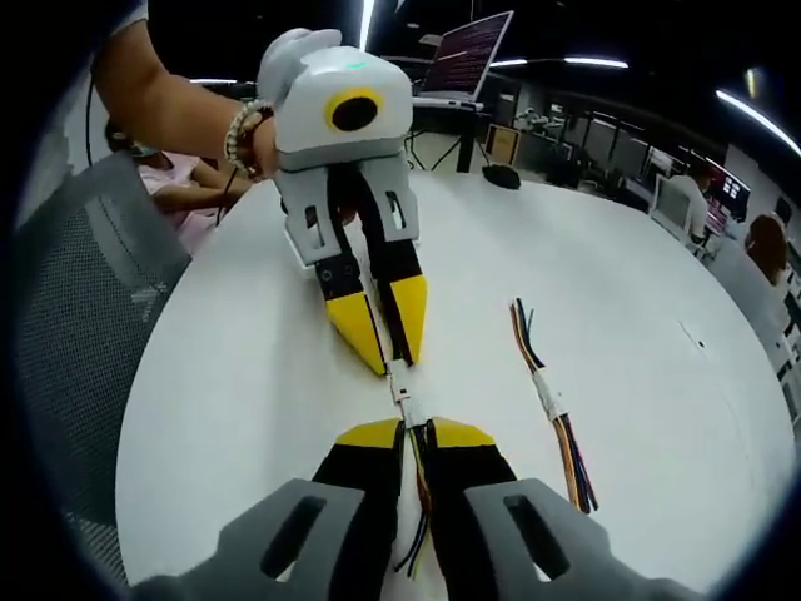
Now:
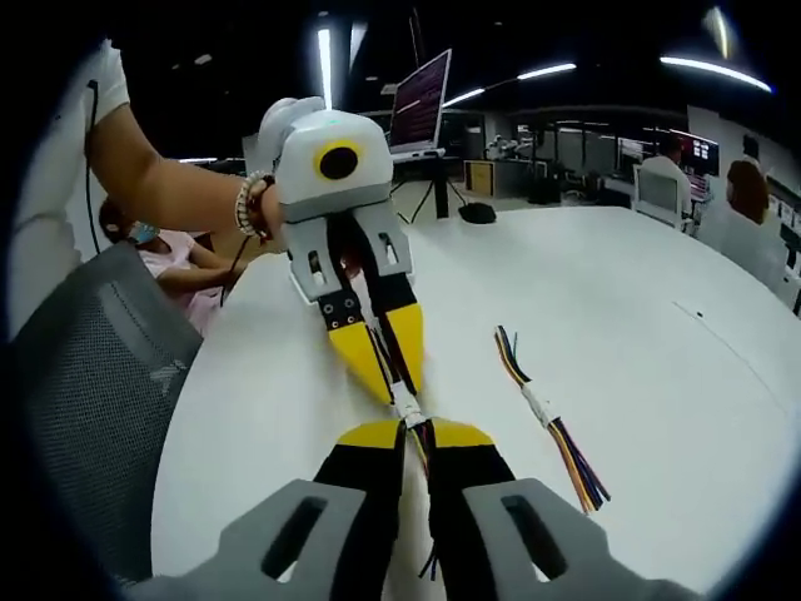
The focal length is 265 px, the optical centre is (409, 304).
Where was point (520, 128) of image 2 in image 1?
[553, 107]
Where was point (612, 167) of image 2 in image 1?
[637, 171]
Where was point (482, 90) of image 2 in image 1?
[525, 61]
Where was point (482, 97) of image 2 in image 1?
[524, 67]
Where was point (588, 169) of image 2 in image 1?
[613, 165]
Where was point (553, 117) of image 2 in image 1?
[591, 106]
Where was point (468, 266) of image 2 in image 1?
[488, 226]
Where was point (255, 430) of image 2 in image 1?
[233, 372]
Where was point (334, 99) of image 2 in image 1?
[370, 39]
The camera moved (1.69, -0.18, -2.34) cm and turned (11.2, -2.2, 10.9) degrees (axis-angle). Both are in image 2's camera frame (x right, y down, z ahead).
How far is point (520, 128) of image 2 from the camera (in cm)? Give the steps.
Match in image 1: (553, 107)
Lens distortion: too large to triangulate
Estimated depth ≈ 400.6 cm
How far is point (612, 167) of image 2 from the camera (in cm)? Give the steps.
Match in image 1: (637, 171)
Lens distortion: too large to triangulate
Estimated depth ≈ 320.0 cm
